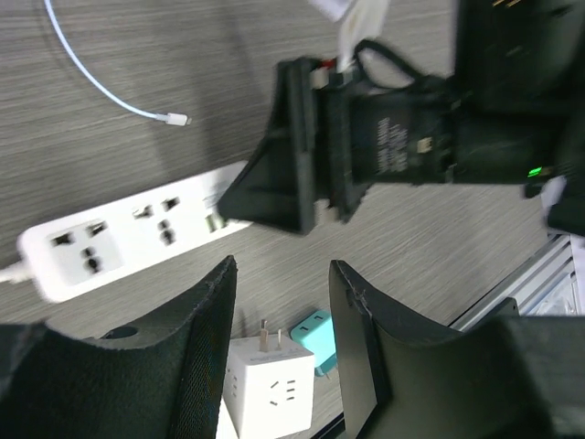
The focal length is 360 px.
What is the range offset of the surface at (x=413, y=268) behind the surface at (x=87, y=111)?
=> Taking the surface at (x=87, y=111) as the reference, the surface at (x=413, y=268) is farther away by 0.178m.
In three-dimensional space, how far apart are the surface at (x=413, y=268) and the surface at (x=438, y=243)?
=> Straight-line distance, the surface at (x=413, y=268) to the surface at (x=438, y=243): 0.053m.
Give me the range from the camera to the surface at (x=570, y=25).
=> Looking through the camera, the surface at (x=570, y=25) is about 0.130m away.
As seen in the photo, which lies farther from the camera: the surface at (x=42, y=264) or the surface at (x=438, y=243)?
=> From the camera's viewpoint, the farther of the surface at (x=42, y=264) and the surface at (x=438, y=243) is the surface at (x=438, y=243).
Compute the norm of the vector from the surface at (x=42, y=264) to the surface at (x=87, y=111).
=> The direct distance between the surface at (x=42, y=264) and the surface at (x=87, y=111) works out to 0.108m.
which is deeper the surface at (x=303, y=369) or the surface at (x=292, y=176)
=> Comparing the surface at (x=303, y=369) with the surface at (x=292, y=176), the object at greater depth is the surface at (x=303, y=369).
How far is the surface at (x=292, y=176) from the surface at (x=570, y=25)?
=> Taking depth into account, the surface at (x=292, y=176) and the surface at (x=570, y=25) are 0.144m apart.
